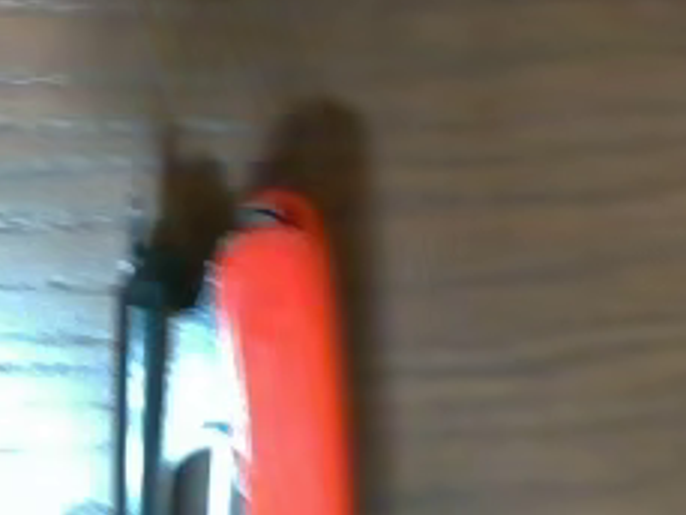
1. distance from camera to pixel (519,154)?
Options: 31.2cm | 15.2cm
15.2cm
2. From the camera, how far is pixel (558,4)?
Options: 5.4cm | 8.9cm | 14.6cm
14.6cm
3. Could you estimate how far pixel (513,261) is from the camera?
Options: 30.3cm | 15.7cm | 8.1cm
15.7cm
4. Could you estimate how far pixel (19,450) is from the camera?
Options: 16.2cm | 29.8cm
16.2cm
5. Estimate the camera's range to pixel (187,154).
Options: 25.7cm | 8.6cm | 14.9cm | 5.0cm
14.9cm
